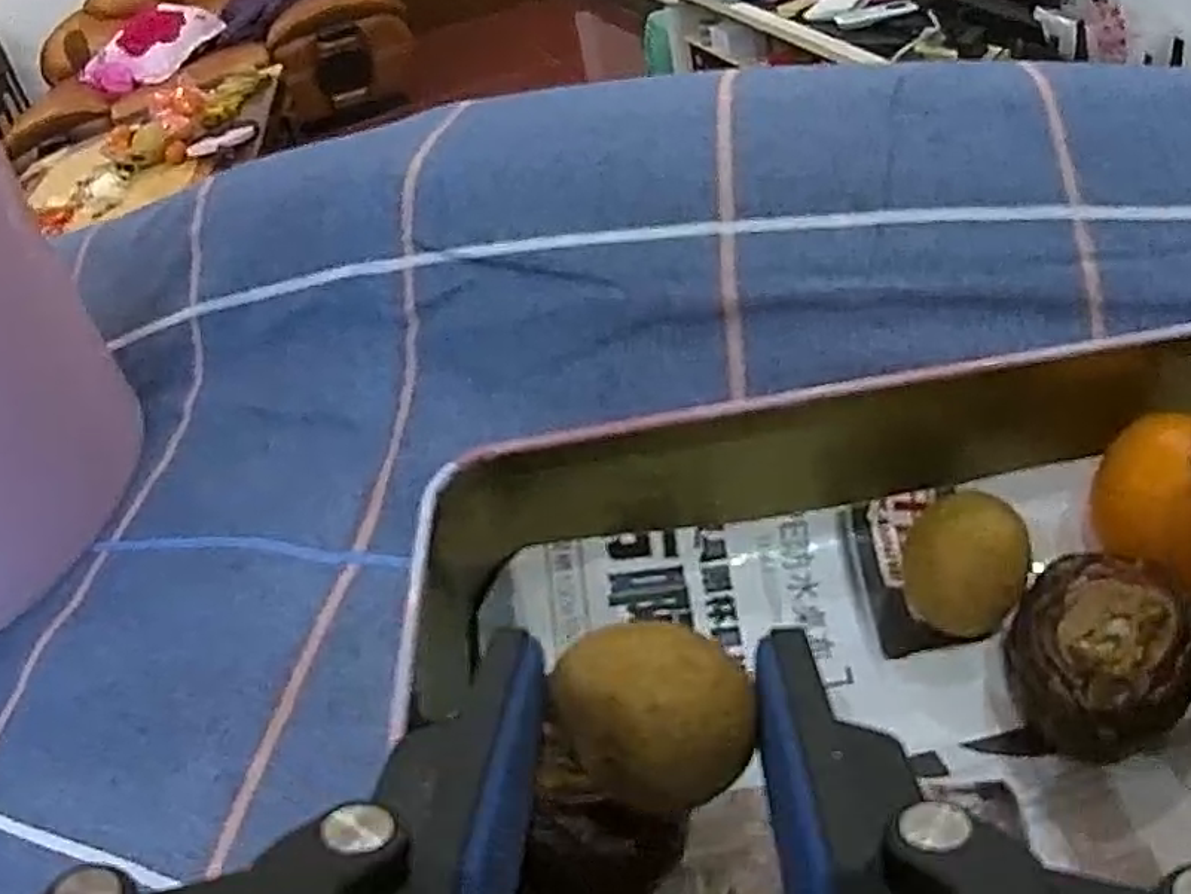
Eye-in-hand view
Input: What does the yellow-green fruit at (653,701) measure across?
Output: 2.3 centimeters
